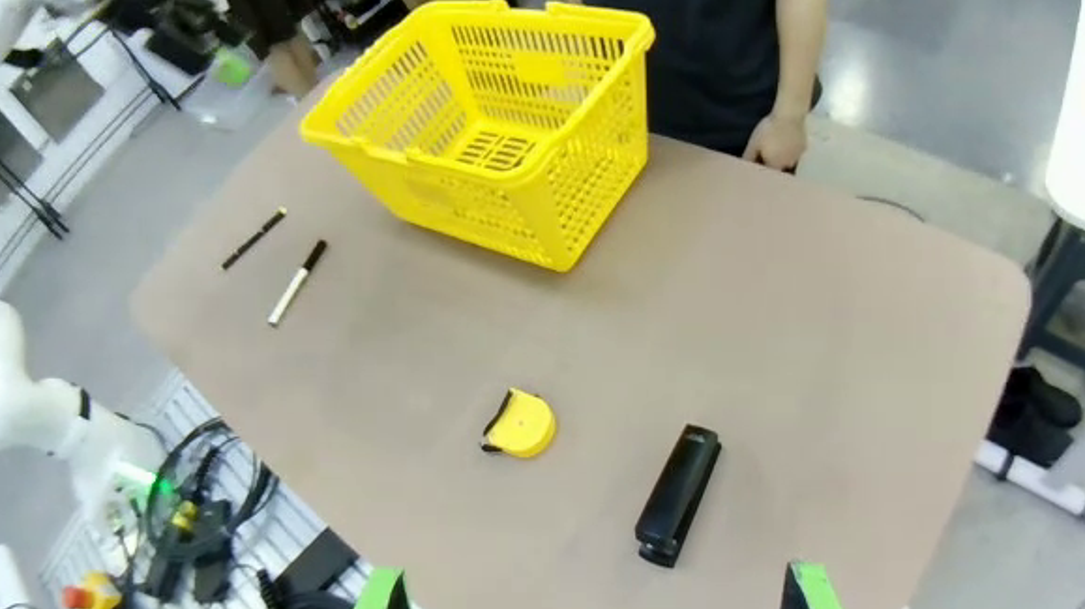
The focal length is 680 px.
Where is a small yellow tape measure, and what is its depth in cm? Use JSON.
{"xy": [521, 428], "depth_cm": 62.4}
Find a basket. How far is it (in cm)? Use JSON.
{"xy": [488, 118], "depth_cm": 89.0}
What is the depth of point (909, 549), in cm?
50.3
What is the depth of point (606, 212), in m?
0.730
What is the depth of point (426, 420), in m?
0.688
